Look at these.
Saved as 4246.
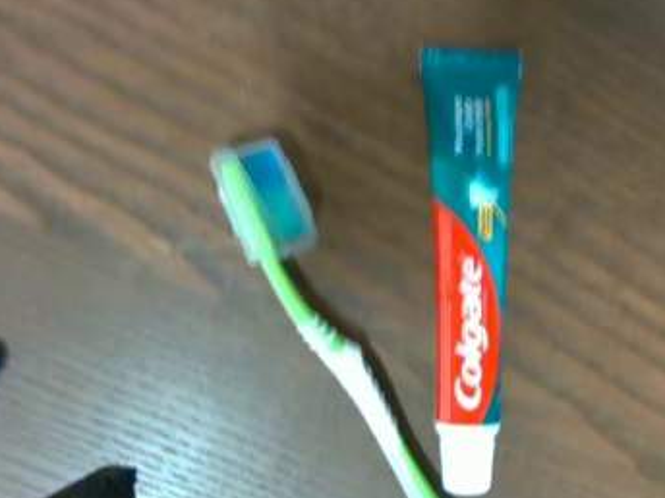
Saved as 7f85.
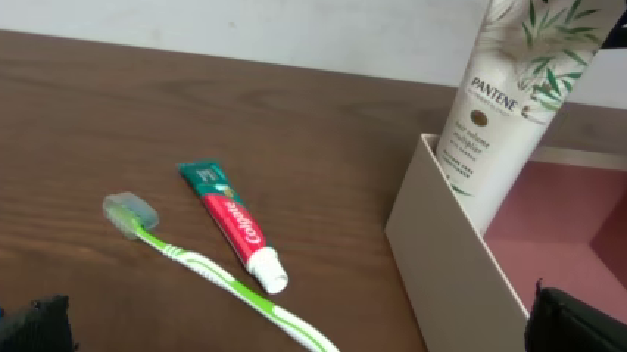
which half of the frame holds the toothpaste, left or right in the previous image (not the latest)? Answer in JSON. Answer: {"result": "right"}
